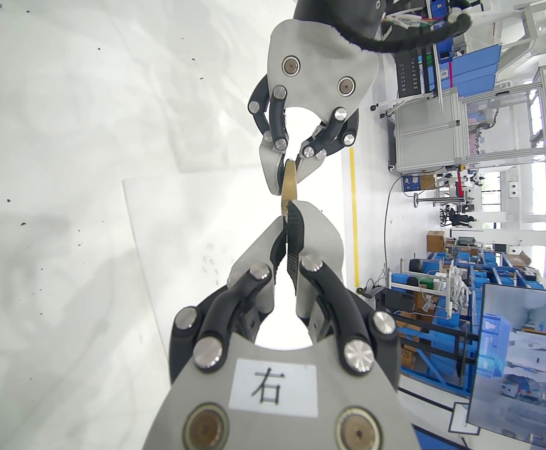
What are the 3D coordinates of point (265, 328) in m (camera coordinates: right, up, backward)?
(-0.015, -0.177, -0.312)

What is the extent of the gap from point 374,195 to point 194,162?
270.5cm

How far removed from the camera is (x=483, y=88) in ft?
17.621

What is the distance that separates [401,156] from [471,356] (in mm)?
2510

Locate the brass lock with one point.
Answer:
[289,187]

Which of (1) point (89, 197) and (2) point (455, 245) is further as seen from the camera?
(2) point (455, 245)

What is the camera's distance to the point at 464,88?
5.540 metres

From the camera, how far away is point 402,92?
242.6 cm

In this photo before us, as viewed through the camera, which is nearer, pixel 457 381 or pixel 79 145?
pixel 79 145

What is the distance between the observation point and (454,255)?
5283mm

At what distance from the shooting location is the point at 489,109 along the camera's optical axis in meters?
2.259

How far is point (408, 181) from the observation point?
3514mm

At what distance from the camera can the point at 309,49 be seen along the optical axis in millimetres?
124

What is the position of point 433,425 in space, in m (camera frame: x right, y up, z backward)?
(2.034, -2.716, -2.281)

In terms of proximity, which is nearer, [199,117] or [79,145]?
[79,145]

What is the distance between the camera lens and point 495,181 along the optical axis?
5.298 m

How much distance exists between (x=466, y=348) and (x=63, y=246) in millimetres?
2960
